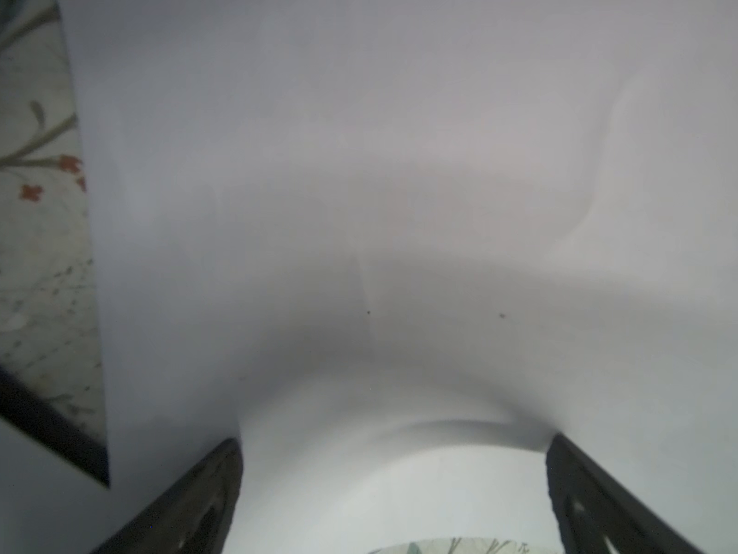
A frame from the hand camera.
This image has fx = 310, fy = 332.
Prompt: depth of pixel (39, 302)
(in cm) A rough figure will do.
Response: around 8 centimetres

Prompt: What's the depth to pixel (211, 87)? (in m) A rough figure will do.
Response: around 0.08 metres

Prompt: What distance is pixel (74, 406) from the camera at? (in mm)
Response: around 86 millimetres

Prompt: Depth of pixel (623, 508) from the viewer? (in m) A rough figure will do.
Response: around 0.06 metres

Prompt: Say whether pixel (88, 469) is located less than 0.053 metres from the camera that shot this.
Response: no

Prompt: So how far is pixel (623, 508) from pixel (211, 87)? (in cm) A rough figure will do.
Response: around 13 centimetres

